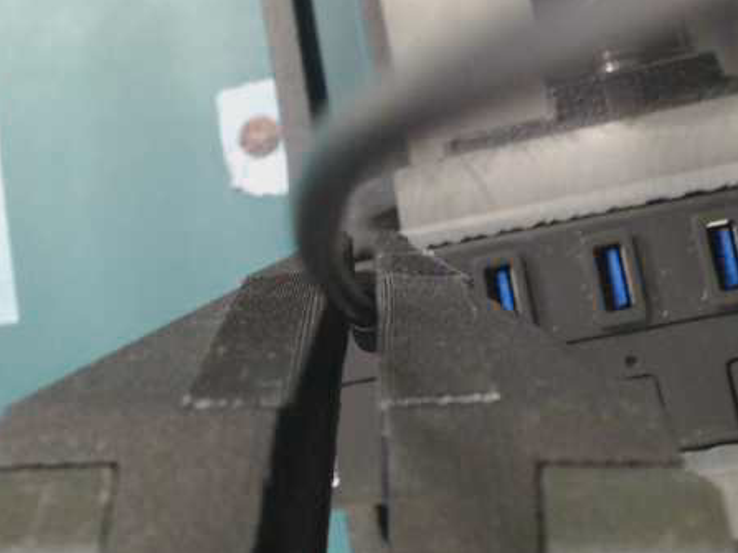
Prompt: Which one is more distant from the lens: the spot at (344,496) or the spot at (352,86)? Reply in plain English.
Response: In terms of distance to the camera, between the spot at (344,496) and the spot at (352,86) the larger belongs to the spot at (352,86).

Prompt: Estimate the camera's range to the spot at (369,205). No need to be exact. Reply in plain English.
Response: The spot at (369,205) is at a depth of 25 cm.

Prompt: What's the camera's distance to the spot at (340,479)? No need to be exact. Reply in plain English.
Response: The spot at (340,479) appears at a camera distance of 20 cm.

